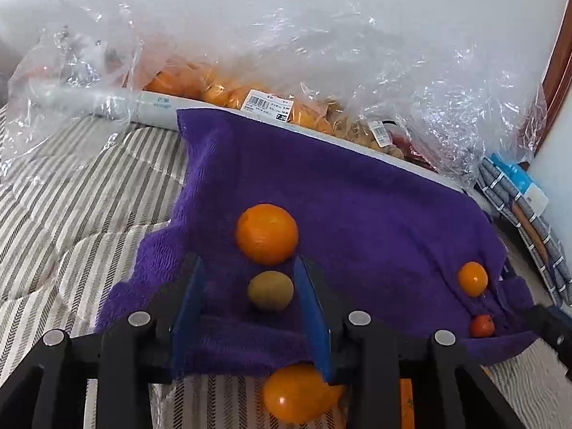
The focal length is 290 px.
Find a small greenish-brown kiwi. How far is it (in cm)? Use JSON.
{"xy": [270, 289], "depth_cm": 15.4}
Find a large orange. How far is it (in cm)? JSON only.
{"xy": [266, 234], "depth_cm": 17.6}
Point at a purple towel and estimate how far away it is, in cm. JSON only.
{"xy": [349, 191], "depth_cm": 28.0}
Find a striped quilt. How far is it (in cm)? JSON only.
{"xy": [15, 237], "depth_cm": 14.7}
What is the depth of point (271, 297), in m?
0.153
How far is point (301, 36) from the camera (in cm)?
35.1
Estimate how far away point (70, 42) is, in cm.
22.3
